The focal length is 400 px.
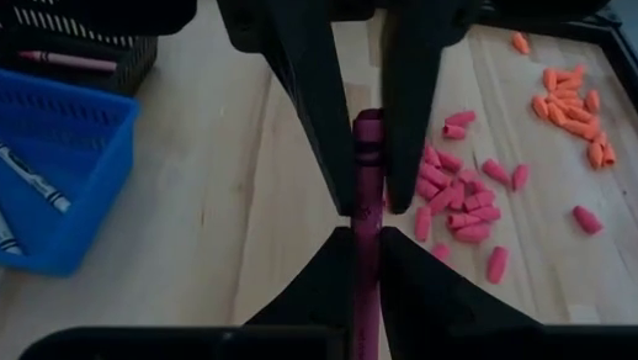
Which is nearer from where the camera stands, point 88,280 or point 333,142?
point 333,142

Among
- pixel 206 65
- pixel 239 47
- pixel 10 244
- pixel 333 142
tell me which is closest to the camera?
pixel 333 142

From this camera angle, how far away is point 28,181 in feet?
0.887

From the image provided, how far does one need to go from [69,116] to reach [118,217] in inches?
2.95

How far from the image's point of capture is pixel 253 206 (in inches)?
11.41

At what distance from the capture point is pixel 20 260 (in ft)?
0.635

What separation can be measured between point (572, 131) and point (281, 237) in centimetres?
30.1

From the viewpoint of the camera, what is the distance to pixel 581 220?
0.317 m

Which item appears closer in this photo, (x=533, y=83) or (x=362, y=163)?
(x=362, y=163)

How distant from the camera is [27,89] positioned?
0.257 meters

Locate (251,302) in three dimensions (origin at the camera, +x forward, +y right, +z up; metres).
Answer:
(0.253, -0.042, -0.077)

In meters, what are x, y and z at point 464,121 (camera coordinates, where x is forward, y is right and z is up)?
(0.359, 0.133, 0.053)

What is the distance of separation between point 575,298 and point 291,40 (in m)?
0.294

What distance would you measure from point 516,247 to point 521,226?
0.020 m

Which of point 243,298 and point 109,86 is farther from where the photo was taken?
point 109,86

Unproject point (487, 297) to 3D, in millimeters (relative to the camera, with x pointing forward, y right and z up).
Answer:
(67, 28, -20)

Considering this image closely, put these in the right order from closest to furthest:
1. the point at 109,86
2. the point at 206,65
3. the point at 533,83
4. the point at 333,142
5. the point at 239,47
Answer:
the point at 333,142 → the point at 239,47 → the point at 109,86 → the point at 206,65 → the point at 533,83

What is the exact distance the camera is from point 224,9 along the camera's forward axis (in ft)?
0.387

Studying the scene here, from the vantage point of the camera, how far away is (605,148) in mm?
362

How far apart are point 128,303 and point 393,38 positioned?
0.735 feet

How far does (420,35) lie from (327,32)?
2.3 cm

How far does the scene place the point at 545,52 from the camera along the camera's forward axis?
1.469 ft

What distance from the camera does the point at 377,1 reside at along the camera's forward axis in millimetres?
139
